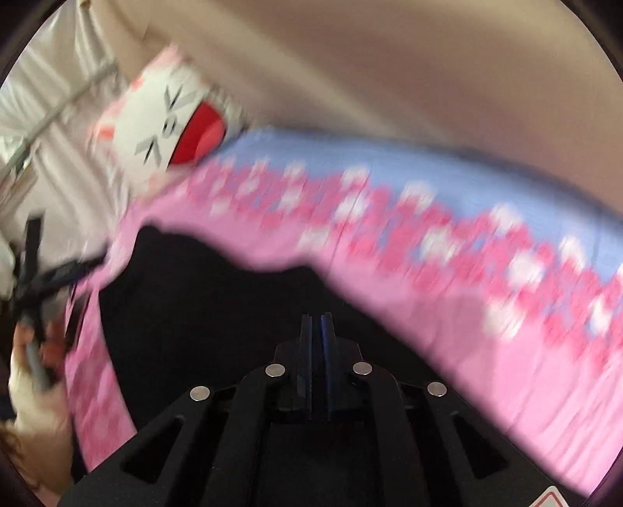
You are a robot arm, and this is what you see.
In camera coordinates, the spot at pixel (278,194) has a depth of 317 mm.
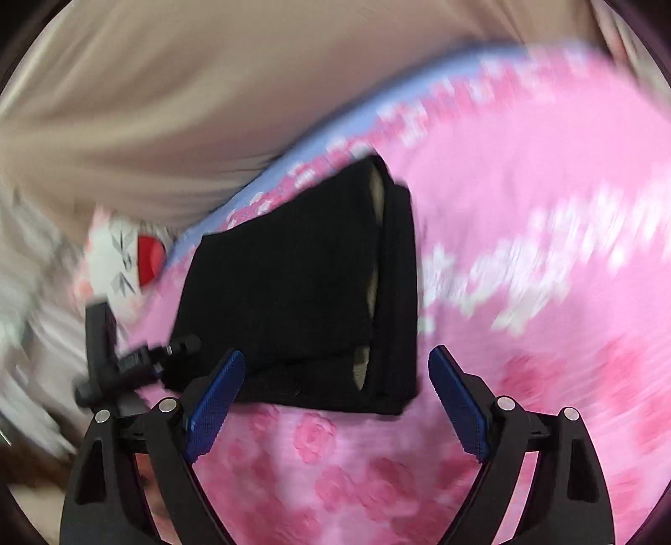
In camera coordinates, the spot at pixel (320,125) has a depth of 436 mm.
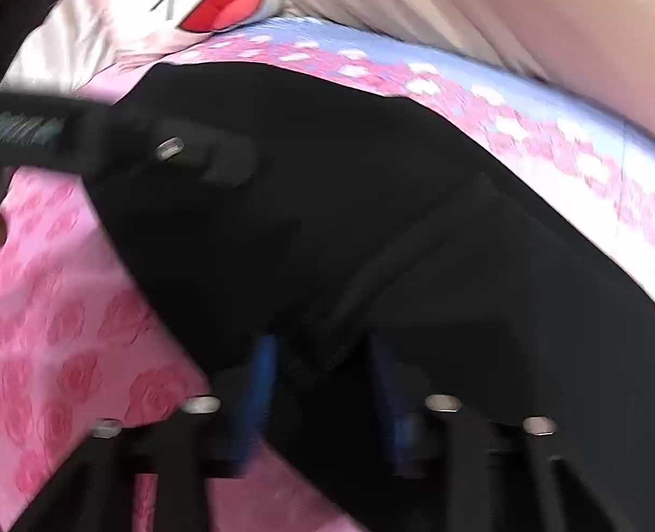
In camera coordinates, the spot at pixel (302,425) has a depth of 125 mm.
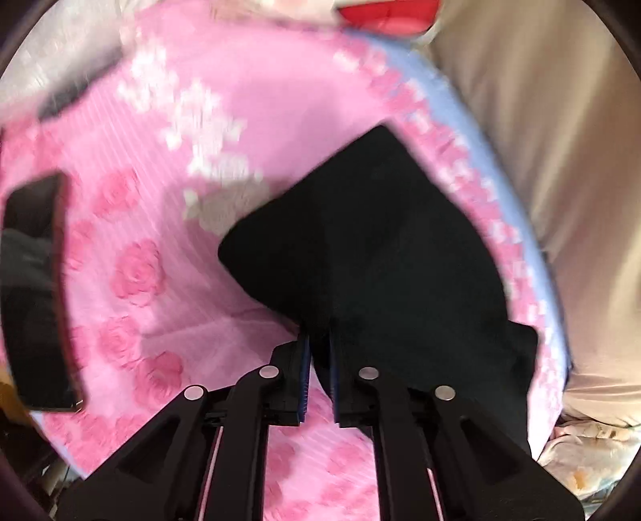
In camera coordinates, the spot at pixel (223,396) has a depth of 68 mm.
